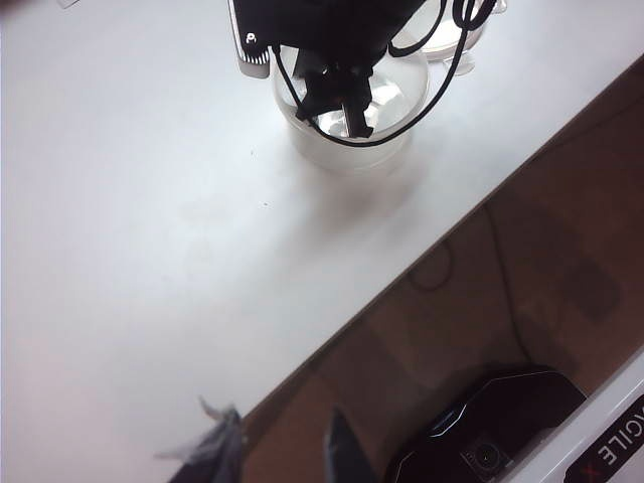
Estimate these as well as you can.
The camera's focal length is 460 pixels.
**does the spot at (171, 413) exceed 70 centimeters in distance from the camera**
No.

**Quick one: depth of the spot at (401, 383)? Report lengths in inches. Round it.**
44 inches.

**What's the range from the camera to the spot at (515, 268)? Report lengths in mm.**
1199 millimeters.

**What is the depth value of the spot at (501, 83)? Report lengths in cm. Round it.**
53 centimeters.

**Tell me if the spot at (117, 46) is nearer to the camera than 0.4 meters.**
No.

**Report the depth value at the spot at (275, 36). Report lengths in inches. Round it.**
14 inches.

